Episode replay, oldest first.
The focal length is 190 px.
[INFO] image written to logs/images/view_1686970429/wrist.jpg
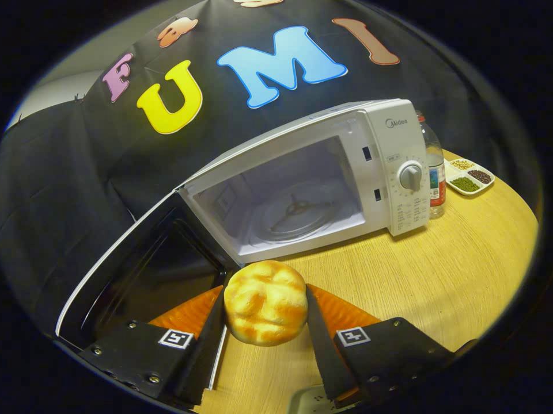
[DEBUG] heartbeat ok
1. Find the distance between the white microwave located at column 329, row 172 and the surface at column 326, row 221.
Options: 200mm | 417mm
200mm
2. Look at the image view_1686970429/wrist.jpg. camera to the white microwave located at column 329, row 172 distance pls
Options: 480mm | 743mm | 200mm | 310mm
480mm
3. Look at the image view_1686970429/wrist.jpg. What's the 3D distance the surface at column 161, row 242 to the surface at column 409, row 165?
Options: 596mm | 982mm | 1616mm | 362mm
362mm
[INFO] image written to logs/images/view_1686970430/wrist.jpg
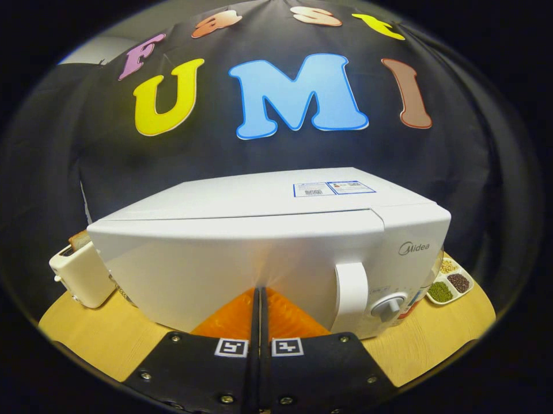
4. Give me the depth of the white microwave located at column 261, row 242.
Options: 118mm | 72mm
118mm
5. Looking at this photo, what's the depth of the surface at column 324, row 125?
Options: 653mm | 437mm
437mm
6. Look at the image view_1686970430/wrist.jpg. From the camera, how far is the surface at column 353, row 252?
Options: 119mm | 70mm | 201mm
119mm
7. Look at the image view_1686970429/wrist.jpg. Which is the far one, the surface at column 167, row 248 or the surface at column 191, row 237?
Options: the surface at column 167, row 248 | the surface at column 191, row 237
the surface at column 191, row 237
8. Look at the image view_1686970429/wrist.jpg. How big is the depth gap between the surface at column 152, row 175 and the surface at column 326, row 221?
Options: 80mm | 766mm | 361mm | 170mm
361mm
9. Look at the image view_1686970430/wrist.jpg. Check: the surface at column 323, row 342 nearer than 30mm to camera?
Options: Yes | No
No
